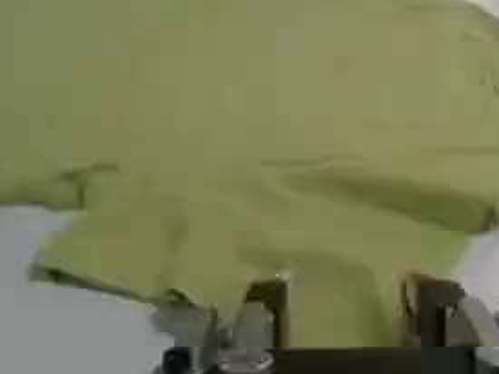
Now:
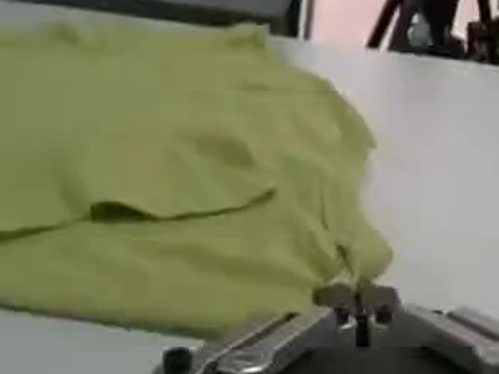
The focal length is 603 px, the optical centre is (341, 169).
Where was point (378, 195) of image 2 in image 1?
out of view
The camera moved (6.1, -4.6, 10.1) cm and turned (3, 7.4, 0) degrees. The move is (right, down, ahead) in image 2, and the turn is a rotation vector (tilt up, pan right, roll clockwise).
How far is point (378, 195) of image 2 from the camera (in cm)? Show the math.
Match in image 1: out of view, so can't triangulate
Depth ~ 33.3 cm
